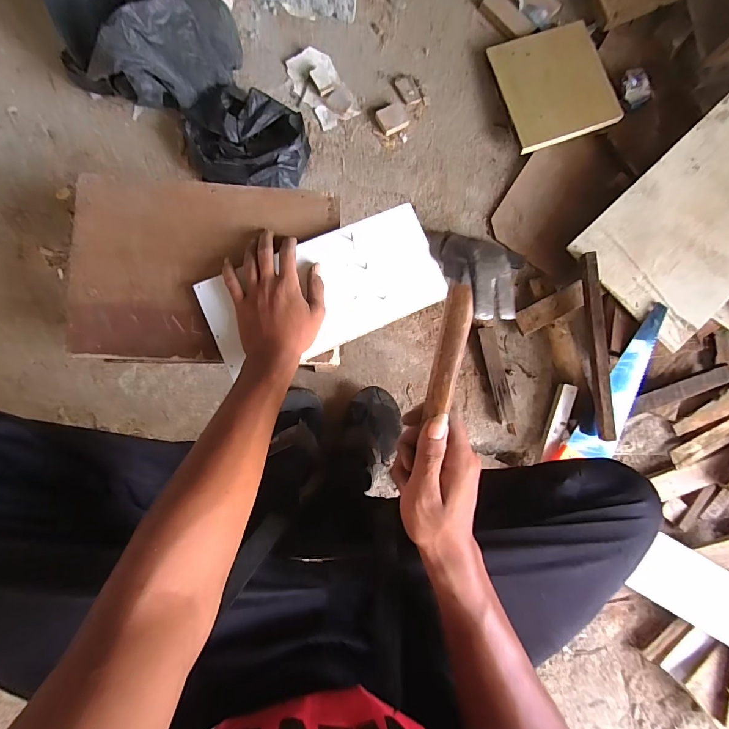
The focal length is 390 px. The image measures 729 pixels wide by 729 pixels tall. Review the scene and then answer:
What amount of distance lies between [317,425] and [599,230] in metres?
0.621

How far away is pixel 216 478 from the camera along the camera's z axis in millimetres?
298

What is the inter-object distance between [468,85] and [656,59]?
1.285 feet

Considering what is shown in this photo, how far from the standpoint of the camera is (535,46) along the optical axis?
2.502ft

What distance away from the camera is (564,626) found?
422mm

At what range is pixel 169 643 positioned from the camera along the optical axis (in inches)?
8.73

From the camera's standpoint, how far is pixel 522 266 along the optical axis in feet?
2.472

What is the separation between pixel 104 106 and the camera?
687mm

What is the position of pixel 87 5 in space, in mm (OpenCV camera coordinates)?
(-403, -524, 563)

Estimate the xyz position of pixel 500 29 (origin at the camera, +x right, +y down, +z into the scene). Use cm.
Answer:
(27.8, -68.4, 79.4)

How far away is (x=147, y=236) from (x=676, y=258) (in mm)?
865

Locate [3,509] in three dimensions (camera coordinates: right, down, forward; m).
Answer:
(-0.308, 0.123, 0.330)

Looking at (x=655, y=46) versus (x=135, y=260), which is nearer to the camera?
(x=135, y=260)

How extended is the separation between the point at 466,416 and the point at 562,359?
0.215 m

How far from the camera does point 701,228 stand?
0.697 m

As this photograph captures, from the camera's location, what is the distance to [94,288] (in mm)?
461

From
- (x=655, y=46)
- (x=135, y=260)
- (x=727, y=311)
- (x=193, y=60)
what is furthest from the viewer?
(x=655, y=46)

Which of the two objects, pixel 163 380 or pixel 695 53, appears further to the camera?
pixel 695 53

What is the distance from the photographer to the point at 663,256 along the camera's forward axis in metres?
0.712

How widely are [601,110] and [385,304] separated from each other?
0.633 meters

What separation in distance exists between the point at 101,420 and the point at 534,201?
2.903 ft

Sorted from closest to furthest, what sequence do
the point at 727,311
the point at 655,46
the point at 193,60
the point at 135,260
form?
the point at 135,260 → the point at 193,60 → the point at 727,311 → the point at 655,46
